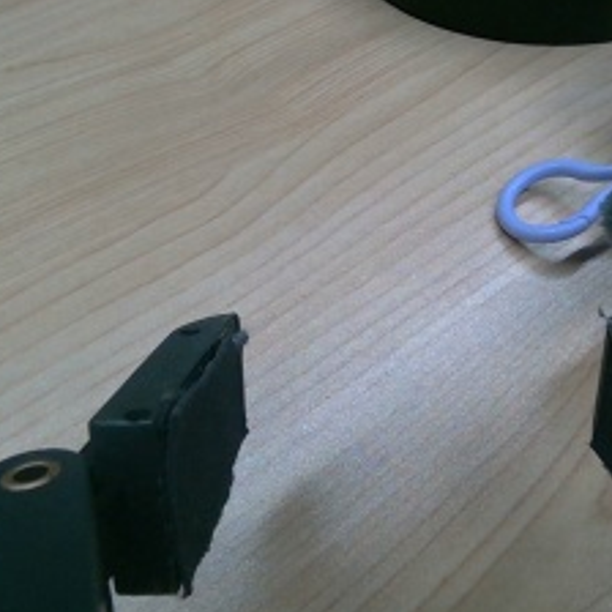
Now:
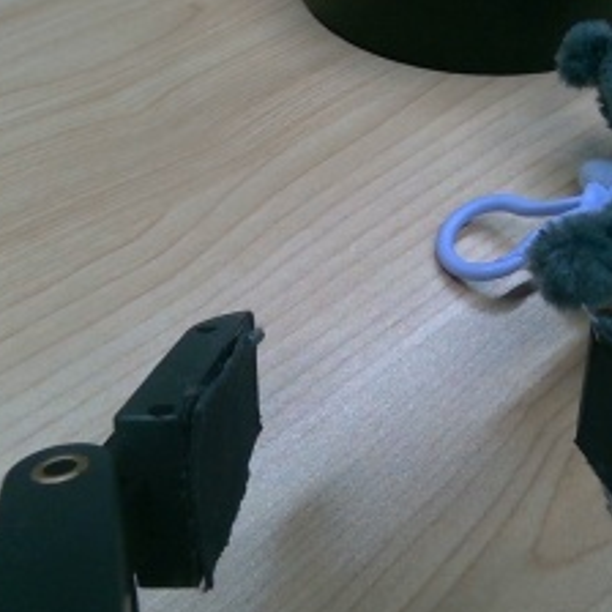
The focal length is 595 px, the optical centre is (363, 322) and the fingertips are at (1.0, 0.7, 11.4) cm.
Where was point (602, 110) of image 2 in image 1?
out of view
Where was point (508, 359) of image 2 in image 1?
[571, 319]
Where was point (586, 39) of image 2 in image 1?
out of view
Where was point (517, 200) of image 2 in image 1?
[578, 165]
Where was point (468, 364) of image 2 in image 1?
[531, 323]
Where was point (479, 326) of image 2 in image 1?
[541, 287]
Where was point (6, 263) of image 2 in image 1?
[73, 220]
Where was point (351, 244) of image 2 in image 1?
[411, 206]
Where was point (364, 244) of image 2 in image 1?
[425, 206]
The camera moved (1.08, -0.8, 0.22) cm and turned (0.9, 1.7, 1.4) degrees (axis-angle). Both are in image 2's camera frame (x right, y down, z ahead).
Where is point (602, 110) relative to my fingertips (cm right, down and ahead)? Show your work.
Match in image 1: out of view, so can't triangulate
Estimated depth ≈ 15.7 cm
Right of the camera = (x - centre x) × depth / focal length = (602 - 363) × 15.7 / 595 = 6.3 cm
Down from the camera = (y - centre y) × depth / focal length = (110 - 322) × 15.7 / 595 = -5.6 cm
From the fingertips = (right, down, depth) - fingertips = (6.3, -5.6, 15.7) - (1.0, 0.7, 11.4) = (5.3, -6.3, 4.3) cm
Between the fingers? no
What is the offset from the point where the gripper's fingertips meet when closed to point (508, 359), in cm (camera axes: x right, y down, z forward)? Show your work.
Match in image 1: (571, 319)
Lens distortion: small
Corrected for the turn = (571, 319) rotated by (-0.9, -1.7, -1.4) degrees = (551, 324)
Parallax in x = 551 - 508 = 43 px
Pixels from centre = 551 - 363 = 188 px
Depth = (focal length × move right - pixels from centre × move ahead) / parallax = (595 × 1.08 - 188 × 0.22) / 43 = (642.6 - 41.36) / 43 = 601.24 / 43 = 14.0 cm
Right of the camera = (x - centre x) × depth / focal length = (508 - 363) × 14.0 / 595 = 3.4 cm
Down from the camera = (y - centre y) × depth / focal length = (359 - 322) × 14.0 / 595 = 0.9 cm
From the fingertips = (right, down, depth) - fingertips = (3.4, 0.9, 14.0) - (1.0, 0.7, 11.4) = (2.4, 0.2, 2.6) cm
Between the fingers? no
